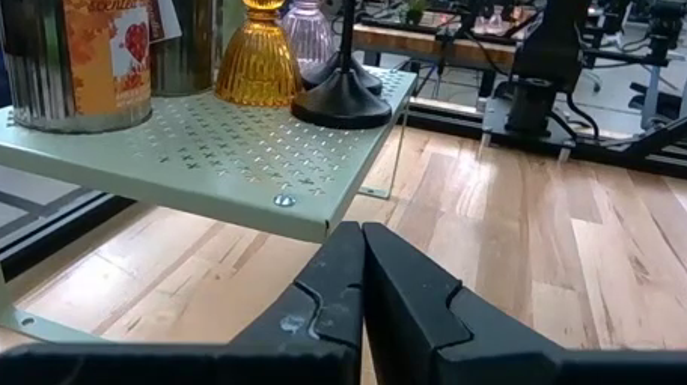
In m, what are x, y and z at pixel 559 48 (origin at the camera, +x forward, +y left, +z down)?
(0.645, -0.283, -0.189)

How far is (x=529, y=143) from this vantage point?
68.0cm

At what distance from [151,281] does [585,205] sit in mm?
463

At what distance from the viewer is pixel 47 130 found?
249 millimetres

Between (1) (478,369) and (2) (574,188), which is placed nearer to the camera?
(1) (478,369)

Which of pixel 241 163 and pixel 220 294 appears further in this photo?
pixel 220 294

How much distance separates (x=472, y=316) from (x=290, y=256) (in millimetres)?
347

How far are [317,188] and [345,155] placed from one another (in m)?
0.04

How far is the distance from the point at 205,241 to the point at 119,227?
77 millimetres

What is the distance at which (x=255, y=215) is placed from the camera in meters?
0.20

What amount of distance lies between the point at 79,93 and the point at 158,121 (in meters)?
0.05

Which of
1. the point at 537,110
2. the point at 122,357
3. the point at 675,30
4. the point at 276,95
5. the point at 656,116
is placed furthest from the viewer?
the point at 656,116

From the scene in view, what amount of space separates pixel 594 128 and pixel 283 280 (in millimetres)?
525

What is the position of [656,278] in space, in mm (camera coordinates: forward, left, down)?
(445, -274, 76)

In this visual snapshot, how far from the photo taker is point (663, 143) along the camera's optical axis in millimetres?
639

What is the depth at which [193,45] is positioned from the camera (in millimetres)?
330

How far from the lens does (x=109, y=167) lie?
0.722 feet

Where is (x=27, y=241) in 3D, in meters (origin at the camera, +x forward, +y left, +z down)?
(0.363, 0.244, 0.038)

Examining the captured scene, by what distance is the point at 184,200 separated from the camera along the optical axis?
0.21 metres

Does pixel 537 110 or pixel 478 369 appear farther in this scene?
pixel 537 110

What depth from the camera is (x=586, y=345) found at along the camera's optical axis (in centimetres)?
35.9

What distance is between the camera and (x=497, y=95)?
80.2 cm

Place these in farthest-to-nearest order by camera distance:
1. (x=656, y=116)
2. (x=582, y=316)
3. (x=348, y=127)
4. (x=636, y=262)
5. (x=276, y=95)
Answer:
1. (x=656, y=116)
2. (x=636, y=262)
3. (x=582, y=316)
4. (x=276, y=95)
5. (x=348, y=127)
